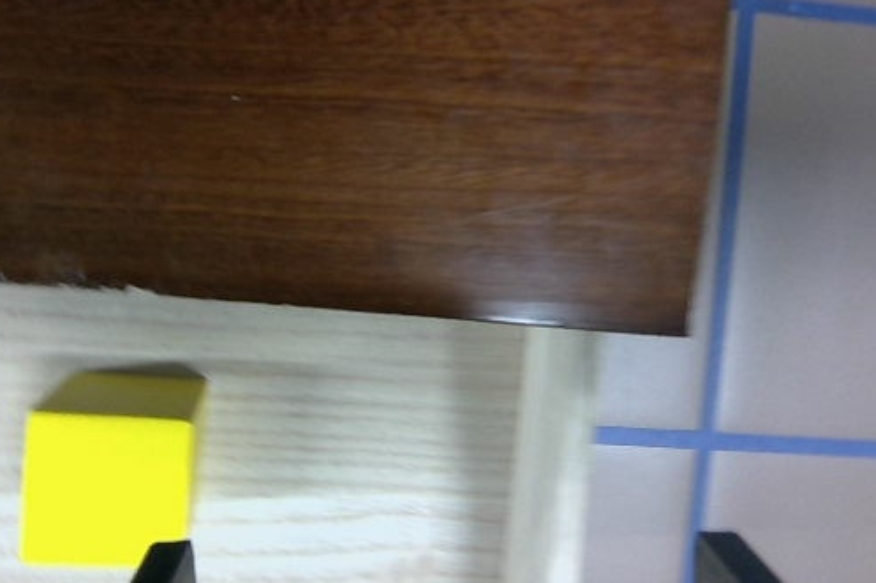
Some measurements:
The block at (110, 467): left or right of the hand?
Left, that's it.
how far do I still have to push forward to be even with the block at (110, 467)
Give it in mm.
Close to 98 millimetres.
